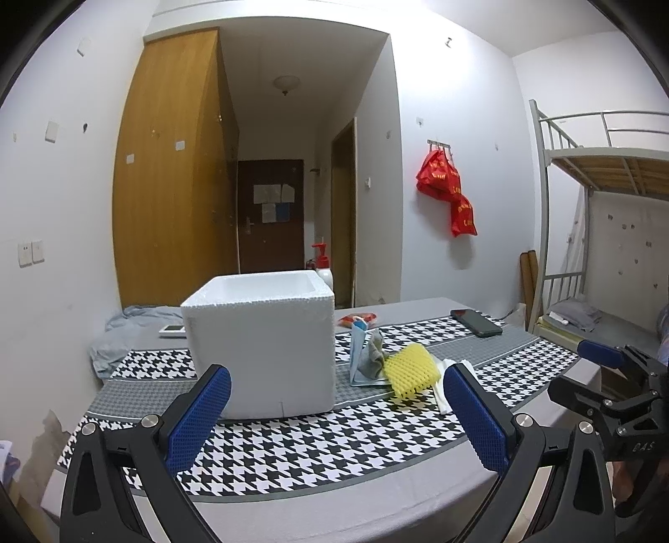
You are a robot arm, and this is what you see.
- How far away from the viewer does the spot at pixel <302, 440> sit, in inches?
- Around 10.5 inches.
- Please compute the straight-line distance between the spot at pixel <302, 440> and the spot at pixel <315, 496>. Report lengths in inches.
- 3.3 inches
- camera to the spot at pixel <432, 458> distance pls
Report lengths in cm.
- Around 22.8 centimetres.
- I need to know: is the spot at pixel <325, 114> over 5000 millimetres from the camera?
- nope
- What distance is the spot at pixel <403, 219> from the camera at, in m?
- The spot at pixel <403, 219> sits about 1.548 metres away.
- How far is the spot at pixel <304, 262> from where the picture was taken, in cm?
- Approximately 415.1 centimetres.
